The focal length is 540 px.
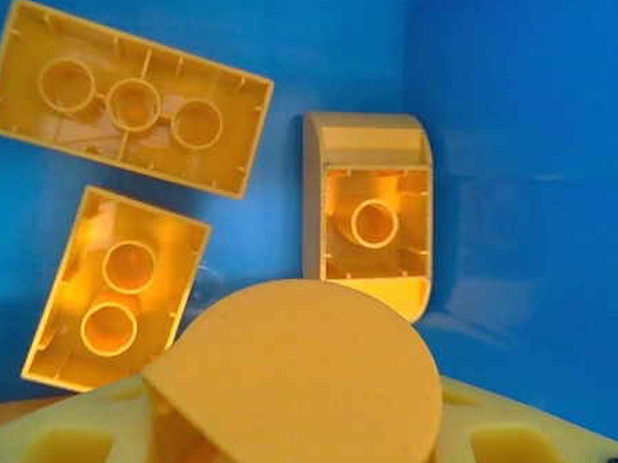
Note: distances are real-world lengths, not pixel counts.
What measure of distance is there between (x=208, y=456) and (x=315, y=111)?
0.351 ft

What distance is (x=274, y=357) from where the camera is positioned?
0.238 feet

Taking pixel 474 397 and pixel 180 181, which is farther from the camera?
pixel 180 181

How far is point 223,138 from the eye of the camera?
139 millimetres

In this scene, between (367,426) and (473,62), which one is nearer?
(367,426)

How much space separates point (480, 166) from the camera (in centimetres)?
13.6

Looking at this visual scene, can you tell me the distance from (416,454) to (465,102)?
0.100 meters

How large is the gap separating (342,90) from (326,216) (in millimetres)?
40

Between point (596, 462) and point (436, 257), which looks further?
point (436, 257)

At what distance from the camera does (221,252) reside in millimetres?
157

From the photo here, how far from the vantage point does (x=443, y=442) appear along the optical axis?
6.9 centimetres

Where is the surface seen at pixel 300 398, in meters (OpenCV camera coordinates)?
(-0.001, 0.021, 0.069)

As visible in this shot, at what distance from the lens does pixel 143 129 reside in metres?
0.129

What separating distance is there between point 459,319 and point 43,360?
0.106 meters

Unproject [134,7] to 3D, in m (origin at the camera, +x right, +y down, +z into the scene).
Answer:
(-0.048, -0.062, 0.143)

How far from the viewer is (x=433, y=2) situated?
0.157 meters

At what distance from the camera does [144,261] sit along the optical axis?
0.134 metres
